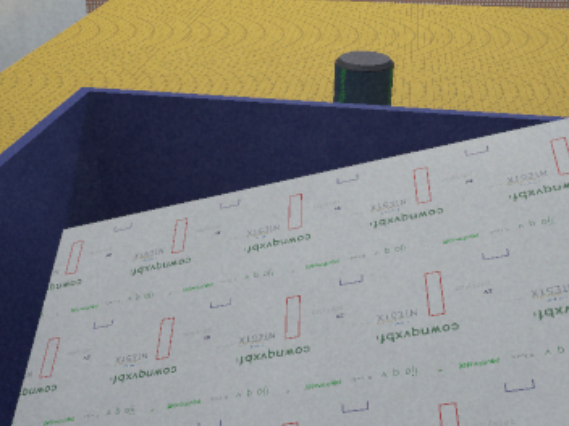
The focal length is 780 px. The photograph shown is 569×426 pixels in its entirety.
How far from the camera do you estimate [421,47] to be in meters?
1.234

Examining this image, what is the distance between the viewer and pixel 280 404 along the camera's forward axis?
28.7 cm

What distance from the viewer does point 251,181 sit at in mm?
521

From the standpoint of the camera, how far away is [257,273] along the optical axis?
0.333m

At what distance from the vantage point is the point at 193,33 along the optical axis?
4.272 ft

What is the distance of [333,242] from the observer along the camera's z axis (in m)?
0.330

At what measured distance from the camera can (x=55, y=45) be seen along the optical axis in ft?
4.029
